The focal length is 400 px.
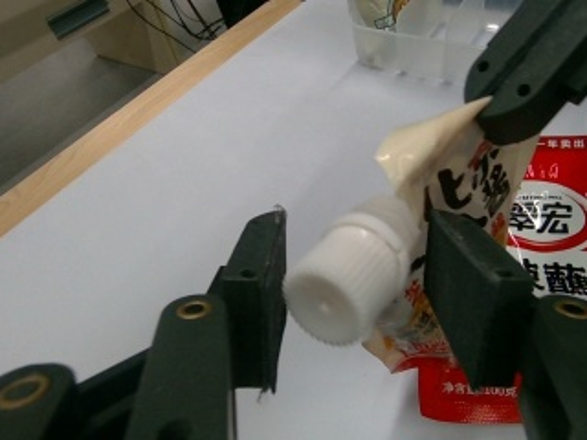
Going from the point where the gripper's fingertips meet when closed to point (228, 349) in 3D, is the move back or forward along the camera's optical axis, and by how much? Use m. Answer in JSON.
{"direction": "back", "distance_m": 0.049}

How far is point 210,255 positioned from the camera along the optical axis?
31.6 cm

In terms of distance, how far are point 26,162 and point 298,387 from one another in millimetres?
1586

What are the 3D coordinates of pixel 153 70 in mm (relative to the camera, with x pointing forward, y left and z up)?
(1752, 604, 646)

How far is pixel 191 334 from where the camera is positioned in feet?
0.22

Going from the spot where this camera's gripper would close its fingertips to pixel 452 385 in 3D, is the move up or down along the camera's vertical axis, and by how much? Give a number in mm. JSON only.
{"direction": "down", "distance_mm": 84}

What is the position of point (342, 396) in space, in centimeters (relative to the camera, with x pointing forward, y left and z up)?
(23.3, -2.9, -10.4)

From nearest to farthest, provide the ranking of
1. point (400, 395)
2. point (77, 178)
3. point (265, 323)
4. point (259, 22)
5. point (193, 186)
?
point (265, 323)
point (400, 395)
point (193, 186)
point (77, 178)
point (259, 22)

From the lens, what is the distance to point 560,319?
5.9cm

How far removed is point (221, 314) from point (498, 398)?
197 mm

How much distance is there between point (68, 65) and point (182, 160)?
189.4 centimetres

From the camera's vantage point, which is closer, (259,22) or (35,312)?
(35,312)

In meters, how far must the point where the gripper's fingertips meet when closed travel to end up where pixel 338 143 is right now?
0.27

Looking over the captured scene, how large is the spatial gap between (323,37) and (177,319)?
0.51 m

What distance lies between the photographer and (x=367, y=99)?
0.41m

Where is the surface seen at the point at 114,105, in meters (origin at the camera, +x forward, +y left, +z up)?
(1.621, 0.709, 0.456)

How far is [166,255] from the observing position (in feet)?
1.06

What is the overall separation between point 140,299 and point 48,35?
132.3 cm

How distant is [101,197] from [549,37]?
0.37 metres

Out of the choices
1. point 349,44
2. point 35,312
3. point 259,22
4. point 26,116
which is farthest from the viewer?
point 26,116

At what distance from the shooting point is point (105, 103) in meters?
1.64

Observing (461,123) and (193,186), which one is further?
(193,186)

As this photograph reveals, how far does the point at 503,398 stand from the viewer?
0.20 m

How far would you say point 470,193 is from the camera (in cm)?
12.2

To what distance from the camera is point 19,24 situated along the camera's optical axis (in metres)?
1.20

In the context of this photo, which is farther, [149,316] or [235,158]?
[235,158]

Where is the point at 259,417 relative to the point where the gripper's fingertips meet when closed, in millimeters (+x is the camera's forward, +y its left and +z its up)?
(122, 36, -108)
